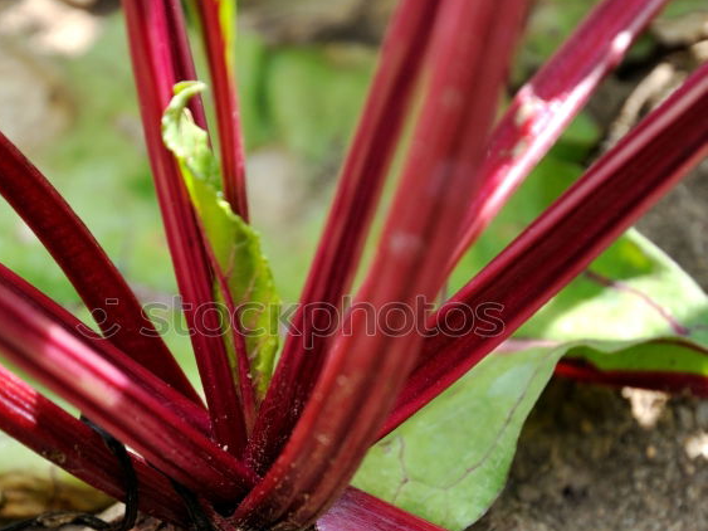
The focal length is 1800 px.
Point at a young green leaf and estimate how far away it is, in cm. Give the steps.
Location: (228, 243)
Opposite edges: (177, 84), (260, 399)
Size in pixels = sqrt((260 - 177)^2 + (399 - 84)^2) = 326 px
True size: about 5.5 cm
Depth = focal length * true size / size in pixels = 1800 * 5.5 / 326 = 30.4 cm
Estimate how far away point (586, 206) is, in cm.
30.1
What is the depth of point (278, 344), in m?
0.324
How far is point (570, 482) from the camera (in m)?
0.382
